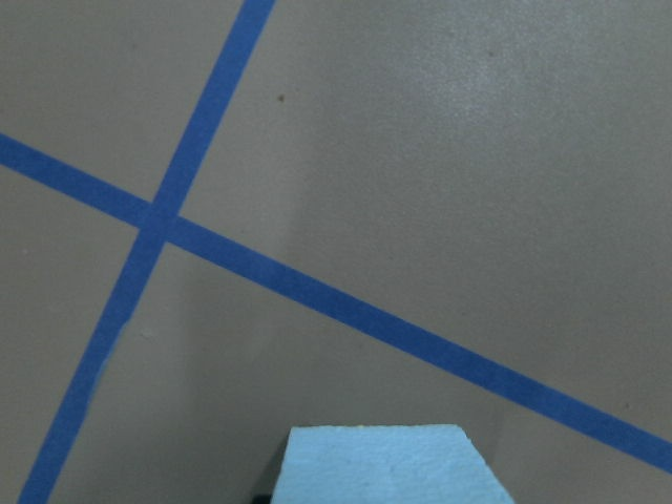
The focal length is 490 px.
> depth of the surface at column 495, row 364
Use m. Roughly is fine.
About 0.17 m.
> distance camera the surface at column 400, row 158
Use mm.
167 mm from the camera.
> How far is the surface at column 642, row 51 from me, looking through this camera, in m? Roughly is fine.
The depth is 0.16 m.
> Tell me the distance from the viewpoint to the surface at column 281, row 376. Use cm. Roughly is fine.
I'd say 17 cm.
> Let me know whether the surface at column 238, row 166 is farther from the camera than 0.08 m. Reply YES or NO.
YES.
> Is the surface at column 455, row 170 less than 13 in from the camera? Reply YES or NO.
YES.
